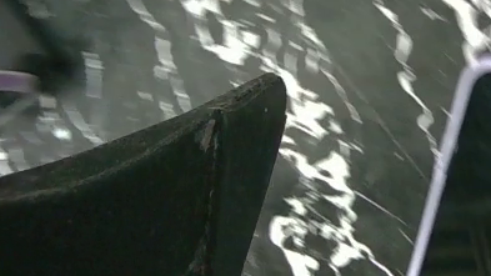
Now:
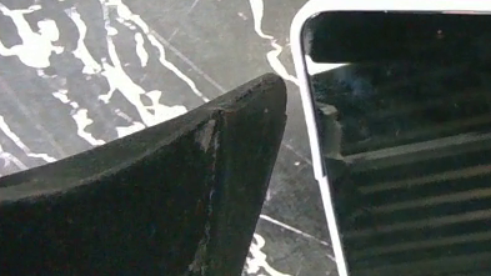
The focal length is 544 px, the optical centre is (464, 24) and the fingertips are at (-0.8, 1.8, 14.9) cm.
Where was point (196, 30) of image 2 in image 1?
[356, 54]
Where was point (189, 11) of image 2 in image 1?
[355, 41]
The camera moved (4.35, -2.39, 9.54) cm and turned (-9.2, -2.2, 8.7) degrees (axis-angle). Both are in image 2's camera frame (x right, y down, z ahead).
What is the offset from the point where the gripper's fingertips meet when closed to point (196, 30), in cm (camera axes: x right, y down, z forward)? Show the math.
Same point in image 1: (356, 54)
Lens distortion: small
With the camera's turn undone = (356, 54) rotated by (9.2, 2.2, -8.7) degrees = (376, -19)
Parallax in x = 376 - 196 = 180 px
Pixels from centre = 376 - 464 = -88 px
Depth = (focal length × move right - pixels from centre × move ahead) / parallax = (544 × 4.35 - (-88) × 9.54) / 180 = (2366.4 - (-839.52)) / 180 = 3205.92 / 180 = 17.8 cm
Right of the camera = (x - centre x) × depth / focal length = (196 - 464) × 17.8 / 544 = -8.8 cm
Down from the camera = (y - centre y) × depth / focal length = (30 - 24) × 17.8 / 544 = 0.2 cm
Offset = (right, down, depth) - fingertips = (-8.8, 0.2, 17.8) - (-0.8, 1.8, 14.9) = (-8.0, -1.6, 2.9) cm
Between the fingers? no
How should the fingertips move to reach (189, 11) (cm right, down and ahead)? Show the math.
Same point in image 1: (355, 41)
Lens distortion: small
With the camera's turn undone = (355, 41) rotated by (9.2, 2.2, -8.7) degrees = (373, -31)
Parallax in x = 373 - 189 = 184 px
Pixels from centre = 373 - 464 = -91 px
Depth = (focal length × move right - pixels from centre × move ahead) / parallax = (544 × 4.35 - (-91) × 9.54) / 184 = (2366.4 - (-868.14)) / 184 = 3234.54 / 184 = 17.6 cm
Right of the camera = (x - centre x) × depth / focal length = (189 - 464) × 17.6 / 544 = -8.9 cm
Down from the camera = (y - centre y) × depth / focal length = (11 - 24) × 17.6 / 544 = -0.4 cm
Offset = (right, down, depth) - fingertips = (-8.9, -0.4, 17.6) - (-0.8, 1.8, 14.9) = (-8.1, -2.2, 2.7) cm
Between the fingers? no
